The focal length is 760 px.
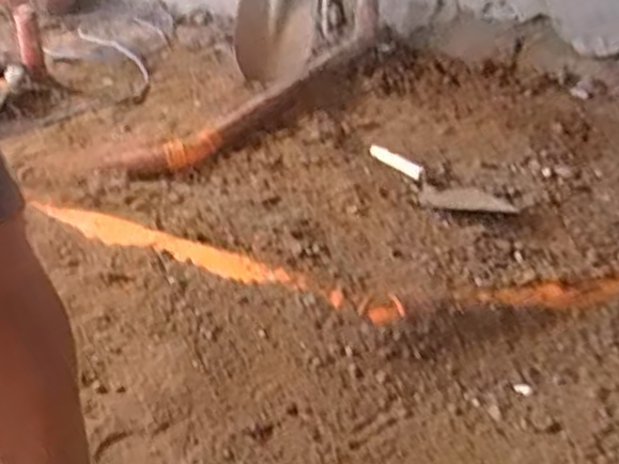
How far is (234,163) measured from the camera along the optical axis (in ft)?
5.340

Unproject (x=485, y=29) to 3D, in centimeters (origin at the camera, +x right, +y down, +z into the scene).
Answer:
(47.1, -55.0, 218.7)

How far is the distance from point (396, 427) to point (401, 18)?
5.070 ft

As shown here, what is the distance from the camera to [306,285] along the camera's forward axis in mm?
1234

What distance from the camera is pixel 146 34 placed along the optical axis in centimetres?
245.7

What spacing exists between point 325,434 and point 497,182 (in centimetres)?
78.7

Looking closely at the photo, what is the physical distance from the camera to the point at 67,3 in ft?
8.664

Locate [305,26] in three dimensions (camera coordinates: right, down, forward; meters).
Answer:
(-0.019, -0.571, 2.167)

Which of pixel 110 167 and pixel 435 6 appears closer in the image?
pixel 110 167

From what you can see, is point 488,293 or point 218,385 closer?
point 218,385

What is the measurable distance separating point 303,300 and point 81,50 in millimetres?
1385

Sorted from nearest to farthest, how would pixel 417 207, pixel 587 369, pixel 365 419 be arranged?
1. pixel 365 419
2. pixel 587 369
3. pixel 417 207

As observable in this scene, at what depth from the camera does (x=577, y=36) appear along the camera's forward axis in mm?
2109

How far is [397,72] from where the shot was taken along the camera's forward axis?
213.3cm

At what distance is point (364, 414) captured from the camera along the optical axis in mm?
1040

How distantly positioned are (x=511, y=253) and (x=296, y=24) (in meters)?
1.097

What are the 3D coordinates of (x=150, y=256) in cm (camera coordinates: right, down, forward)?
(-28.4, 4.3, 133.2)

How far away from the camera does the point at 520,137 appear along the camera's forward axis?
1.828 m

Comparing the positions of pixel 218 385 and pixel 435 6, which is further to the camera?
pixel 435 6

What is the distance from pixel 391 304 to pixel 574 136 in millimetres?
877

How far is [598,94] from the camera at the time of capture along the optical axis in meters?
2.025

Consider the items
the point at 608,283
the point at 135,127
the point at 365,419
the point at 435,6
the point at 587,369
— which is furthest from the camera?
the point at 435,6

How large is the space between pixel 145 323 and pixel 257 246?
295 millimetres
